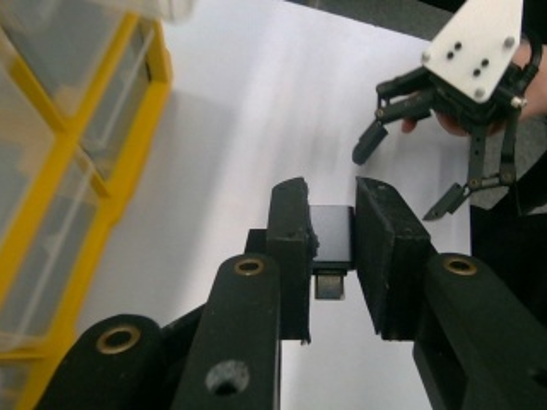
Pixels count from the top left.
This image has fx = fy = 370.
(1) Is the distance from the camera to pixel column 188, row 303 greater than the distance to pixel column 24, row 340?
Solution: yes
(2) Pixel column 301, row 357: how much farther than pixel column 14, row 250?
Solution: 11.2 cm, approximately.
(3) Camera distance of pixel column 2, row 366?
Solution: Somewhere near 21.4 cm.
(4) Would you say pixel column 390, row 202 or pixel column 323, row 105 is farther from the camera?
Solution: Looks like pixel column 323, row 105.
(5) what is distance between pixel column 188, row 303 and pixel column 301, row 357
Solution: 10.3 cm
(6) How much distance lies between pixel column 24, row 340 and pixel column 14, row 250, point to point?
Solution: Estimated: 7.6 cm.
